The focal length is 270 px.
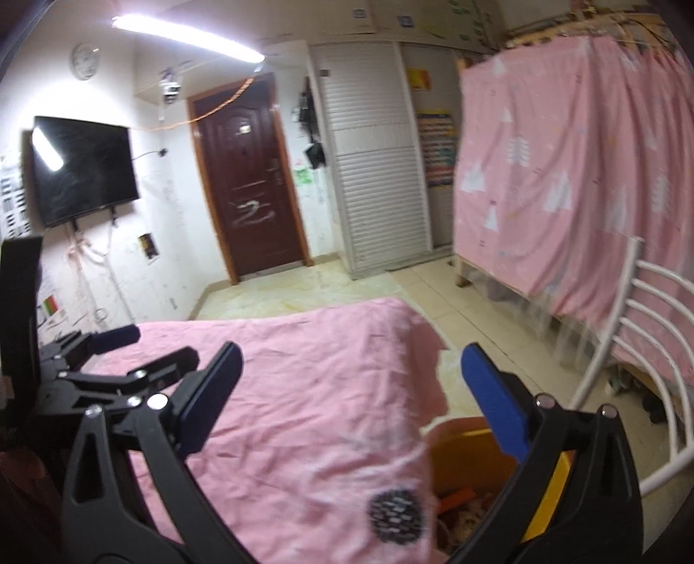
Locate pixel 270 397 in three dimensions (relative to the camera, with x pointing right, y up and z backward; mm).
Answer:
(-90, -138, -265)

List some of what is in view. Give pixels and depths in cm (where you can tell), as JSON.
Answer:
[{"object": "pink cloth", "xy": [312, 391], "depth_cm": 26.8}, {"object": "orange scrap", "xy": [459, 497]}, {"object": "yellow bin", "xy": [462, 451], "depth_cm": 28.5}, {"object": "wall TV", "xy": [83, 169]}, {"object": "white metal chair", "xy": [642, 347]}]

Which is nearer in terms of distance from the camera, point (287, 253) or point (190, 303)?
point (190, 303)

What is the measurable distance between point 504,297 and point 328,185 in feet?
5.26

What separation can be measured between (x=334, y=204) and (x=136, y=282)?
64.05 inches

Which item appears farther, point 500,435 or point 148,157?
point 148,157

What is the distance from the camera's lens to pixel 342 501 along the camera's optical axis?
141 millimetres

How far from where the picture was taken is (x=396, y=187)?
2090mm

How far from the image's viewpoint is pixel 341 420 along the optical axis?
216 mm

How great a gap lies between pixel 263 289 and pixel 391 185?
1505 mm

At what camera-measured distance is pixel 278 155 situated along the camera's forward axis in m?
2.38

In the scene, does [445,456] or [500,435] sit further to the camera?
[445,456]

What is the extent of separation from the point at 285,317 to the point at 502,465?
1.391 ft

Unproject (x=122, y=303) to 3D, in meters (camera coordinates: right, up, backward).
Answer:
(-1.363, -0.179, -1.144)

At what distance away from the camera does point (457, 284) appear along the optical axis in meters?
1.89

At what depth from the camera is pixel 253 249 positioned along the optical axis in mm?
2662

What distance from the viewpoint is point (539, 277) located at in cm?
107.3

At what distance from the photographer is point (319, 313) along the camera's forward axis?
16.12 inches
